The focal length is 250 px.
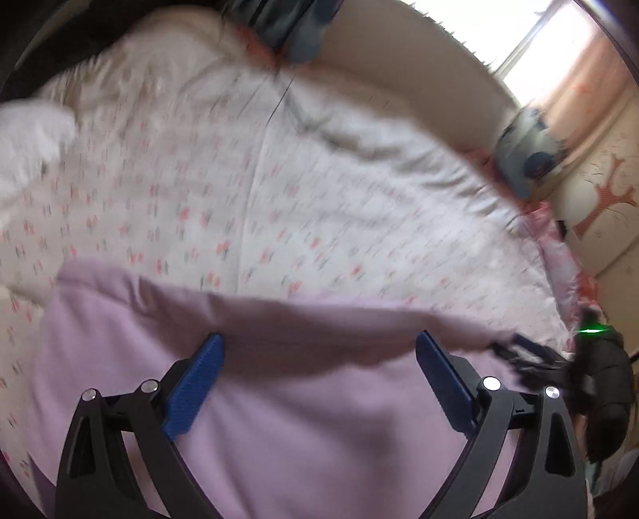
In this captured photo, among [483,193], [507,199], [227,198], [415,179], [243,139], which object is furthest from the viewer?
[507,199]

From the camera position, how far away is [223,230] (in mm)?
250

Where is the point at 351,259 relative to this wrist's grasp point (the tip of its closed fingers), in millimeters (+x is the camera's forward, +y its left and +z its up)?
(162, -39, 43)

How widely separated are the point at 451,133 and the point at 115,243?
1.194 metres

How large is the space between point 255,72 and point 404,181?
444 millimetres

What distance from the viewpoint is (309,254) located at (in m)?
0.278

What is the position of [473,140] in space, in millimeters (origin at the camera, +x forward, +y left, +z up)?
(883, -738, 599)

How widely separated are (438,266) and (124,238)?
0.407 metres

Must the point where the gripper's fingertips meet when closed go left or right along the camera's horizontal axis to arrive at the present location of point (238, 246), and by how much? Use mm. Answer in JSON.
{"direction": "left", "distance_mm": 84}

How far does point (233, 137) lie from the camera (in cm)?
34.0

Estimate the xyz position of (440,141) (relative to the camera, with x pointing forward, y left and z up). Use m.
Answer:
(0.699, -0.423, 0.434)

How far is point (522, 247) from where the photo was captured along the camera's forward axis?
2.132 ft

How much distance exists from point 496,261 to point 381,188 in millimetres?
364

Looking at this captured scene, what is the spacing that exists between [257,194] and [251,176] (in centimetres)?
3.5

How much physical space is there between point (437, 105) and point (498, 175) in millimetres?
472

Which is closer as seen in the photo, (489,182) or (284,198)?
(284,198)

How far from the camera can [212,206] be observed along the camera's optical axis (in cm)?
25.9

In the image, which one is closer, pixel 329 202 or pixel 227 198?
pixel 227 198

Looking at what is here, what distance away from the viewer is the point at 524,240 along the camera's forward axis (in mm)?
671

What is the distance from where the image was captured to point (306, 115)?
451mm

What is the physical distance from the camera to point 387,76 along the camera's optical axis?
0.672m

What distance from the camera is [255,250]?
0.253m

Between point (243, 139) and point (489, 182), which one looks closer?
point (243, 139)

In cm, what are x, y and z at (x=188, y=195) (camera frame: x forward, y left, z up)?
(25.1, 15.4, 8.4)

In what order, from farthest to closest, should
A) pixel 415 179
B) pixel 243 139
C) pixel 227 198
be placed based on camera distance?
1. pixel 415 179
2. pixel 243 139
3. pixel 227 198

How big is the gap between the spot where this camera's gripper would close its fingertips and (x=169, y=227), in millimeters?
192
